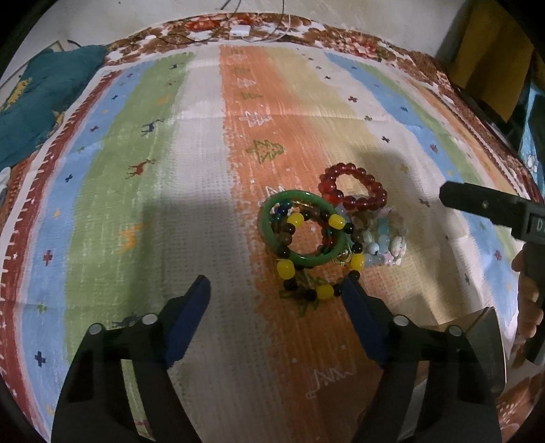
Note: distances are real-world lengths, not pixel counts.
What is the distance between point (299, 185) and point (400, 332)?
163 mm

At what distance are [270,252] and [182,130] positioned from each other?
19.0cm

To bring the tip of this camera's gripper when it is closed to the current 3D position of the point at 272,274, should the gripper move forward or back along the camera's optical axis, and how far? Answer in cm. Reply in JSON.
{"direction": "forward", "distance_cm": 2.7}

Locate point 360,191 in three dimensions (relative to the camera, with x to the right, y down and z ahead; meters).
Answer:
(0.091, -0.036, 0.211)

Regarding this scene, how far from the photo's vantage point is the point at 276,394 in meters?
0.111

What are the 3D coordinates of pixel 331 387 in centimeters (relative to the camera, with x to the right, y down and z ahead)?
(4.2, 12.2, 11.8)

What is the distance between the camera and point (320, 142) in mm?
243

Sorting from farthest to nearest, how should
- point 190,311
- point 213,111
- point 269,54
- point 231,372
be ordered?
point 269,54 > point 213,111 > point 231,372 > point 190,311

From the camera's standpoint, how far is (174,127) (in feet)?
0.741

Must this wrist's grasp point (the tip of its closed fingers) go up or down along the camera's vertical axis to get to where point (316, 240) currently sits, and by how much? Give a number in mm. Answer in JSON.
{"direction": "up", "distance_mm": 22}

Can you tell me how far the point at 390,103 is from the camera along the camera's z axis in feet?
1.166

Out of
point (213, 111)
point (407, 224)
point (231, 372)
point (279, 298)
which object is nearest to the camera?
point (231, 372)

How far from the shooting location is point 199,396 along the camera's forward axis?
10.1 centimetres

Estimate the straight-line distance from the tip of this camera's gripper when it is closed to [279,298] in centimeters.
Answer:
2.7

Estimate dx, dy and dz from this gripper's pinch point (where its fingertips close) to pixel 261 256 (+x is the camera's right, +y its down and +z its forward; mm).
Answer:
(-12, -10, 32)

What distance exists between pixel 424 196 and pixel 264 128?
0.228 m

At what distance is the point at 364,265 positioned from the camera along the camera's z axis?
0.170m

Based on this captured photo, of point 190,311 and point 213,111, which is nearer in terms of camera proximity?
point 190,311

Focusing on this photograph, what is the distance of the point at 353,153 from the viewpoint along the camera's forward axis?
24.2cm

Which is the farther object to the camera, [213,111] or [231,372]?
[213,111]

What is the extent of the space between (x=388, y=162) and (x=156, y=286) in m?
0.299

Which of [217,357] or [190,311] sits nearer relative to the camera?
[190,311]

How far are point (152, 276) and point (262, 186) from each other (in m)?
0.127

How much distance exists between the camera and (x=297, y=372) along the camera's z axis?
0.402 ft

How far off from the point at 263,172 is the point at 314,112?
0.154m

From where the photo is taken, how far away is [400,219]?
198mm

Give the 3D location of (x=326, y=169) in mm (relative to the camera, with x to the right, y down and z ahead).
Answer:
(55, -61, 218)
